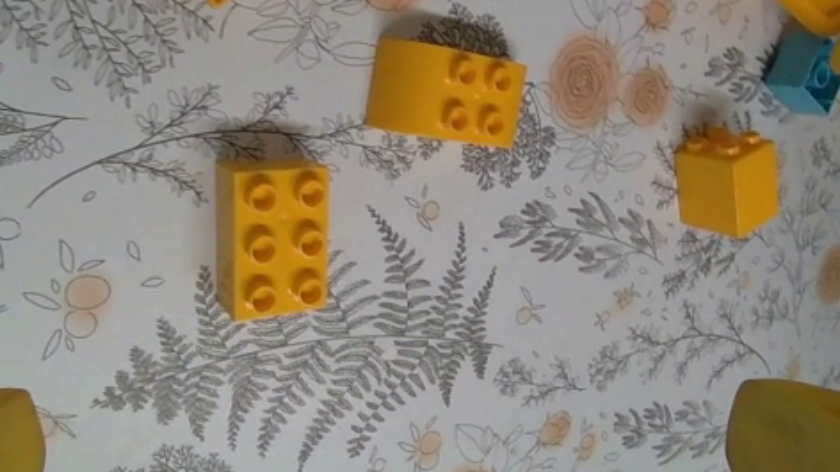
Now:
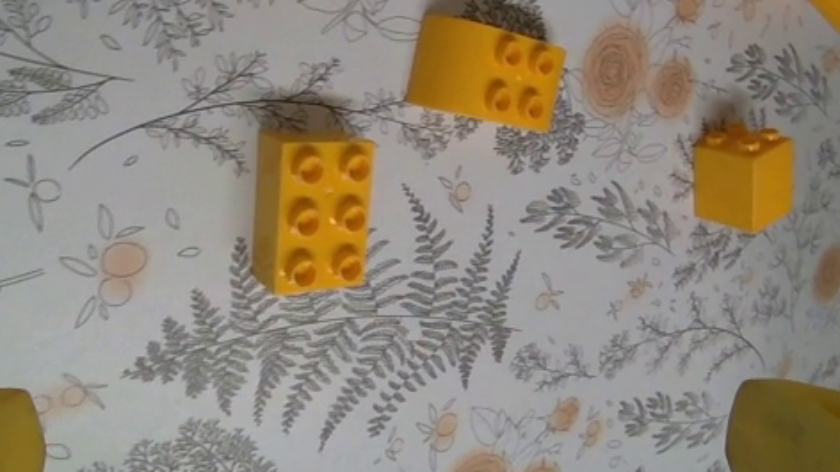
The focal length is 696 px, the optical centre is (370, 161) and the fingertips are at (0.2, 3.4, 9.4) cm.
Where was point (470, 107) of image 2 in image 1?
[428, 128]
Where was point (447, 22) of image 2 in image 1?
[401, 45]
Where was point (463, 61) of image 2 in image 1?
[419, 82]
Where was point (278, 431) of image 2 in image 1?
[254, 455]
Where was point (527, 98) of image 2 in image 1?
[486, 116]
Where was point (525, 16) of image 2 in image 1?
[485, 34]
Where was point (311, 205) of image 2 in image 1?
[267, 232]
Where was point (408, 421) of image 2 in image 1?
[389, 440]
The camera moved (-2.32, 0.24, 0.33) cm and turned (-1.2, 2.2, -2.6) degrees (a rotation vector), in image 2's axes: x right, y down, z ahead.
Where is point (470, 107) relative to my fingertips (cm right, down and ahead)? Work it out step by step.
Same point in image 1: (428, 128)
Lens distortion: small
Corrected for the turn = (428, 128) rotated by (1.2, -2.2, 2.6) degrees = (403, 116)
Shift in x = 403 - 470 = -67 px
Pixels from centre = 403 - 370 = 33 px
Depth = (focal length * move right - pixels from centre * move ahead) / shift = (696 * (-2.32) - 33 * 0.33) / (-67) = (-1614.72 - 10.89) / (-67) = -1625.61 / (-67) = 24.3 cm
Right of the camera = (x - centre x) * depth / focal length = (470 - 370) * 24.3 / 696 = 3.5 cm
Down from the camera = (y - centre y) * depth / focal length = (107 - 161) * 24.3 / 696 = -1.9 cm
From the fingertips = (right, down, depth) - fingertips = (3.5, -1.9, 24.3) - (0.2, 3.4, 9.4) = (3.3, -5.3, 14.9) cm
Between the fingers? no
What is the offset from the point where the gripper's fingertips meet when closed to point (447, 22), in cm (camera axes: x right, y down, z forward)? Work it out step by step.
Same point in image 1: (401, 45)
Lens distortion: small
Corrected for the turn = (401, 45) rotated by (1.2, -2.2, 2.6) degrees = (380, 31)
Shift in x = 380 - 447 = -67 px
Pixels from centre = 380 - 370 = 10 px
Depth = (focal length * move right - pixels from centre * move ahead) / shift = (696 * (-2.32) - 10 * 0.33) / (-67) = (-1614.72 - 3.3) / (-67) = -1618.02 / (-67) = 24.1 cm
Right of the camera = (x - centre x) * depth / focal length = (447 - 370) * 24.1 / 696 = 2.7 cm
Down from the camera = (y - centre y) * depth / focal length = (22 - 161) * 24.1 / 696 = -4.8 cm
From the fingertips = (right, down, depth) - fingertips = (2.7, -4.8, 24.1) - (0.2, 3.4, 9.4) = (2.5, -8.2, 14.7) cm
Between the fingers? no
